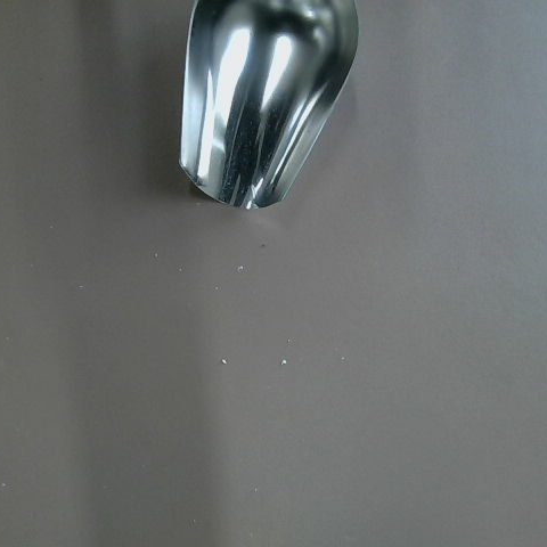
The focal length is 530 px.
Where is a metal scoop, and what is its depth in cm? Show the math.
Position in the image: (264, 103)
Edge pixels: (183, 96), (333, 107)
Size in pixels = √((333 - 183)² + (107 - 96)²) = 150 px
Physical size ≈ 9.0 cm
Distance = focal length × physical size / size in pixels = 530 × 9.0 / 150 = 31.8 cm
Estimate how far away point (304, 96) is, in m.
0.315
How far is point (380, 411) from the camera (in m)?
0.343
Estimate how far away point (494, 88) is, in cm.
33.2
